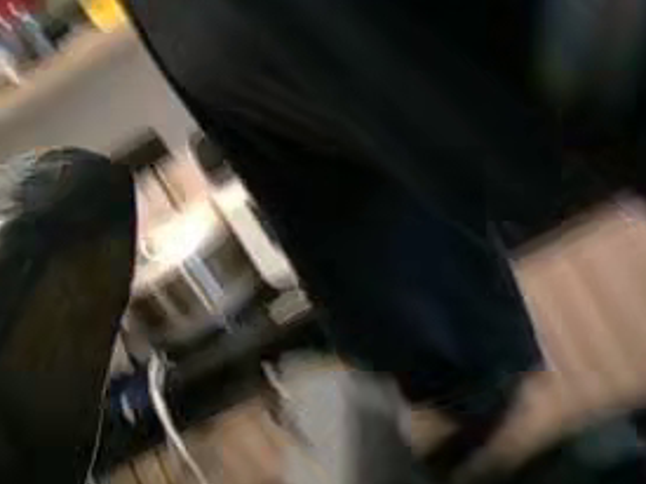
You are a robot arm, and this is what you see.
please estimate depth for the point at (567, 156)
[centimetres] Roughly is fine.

Roughly 32 cm from the viewpoint.

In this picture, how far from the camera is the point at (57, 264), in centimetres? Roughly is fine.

It's about 8 cm away.

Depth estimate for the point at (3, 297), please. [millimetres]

Depth: 70 mm.

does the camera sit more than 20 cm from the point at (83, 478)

no

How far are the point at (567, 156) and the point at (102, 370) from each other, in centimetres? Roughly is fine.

Around 25 cm.

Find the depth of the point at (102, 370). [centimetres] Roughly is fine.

Somewhere near 9 cm.

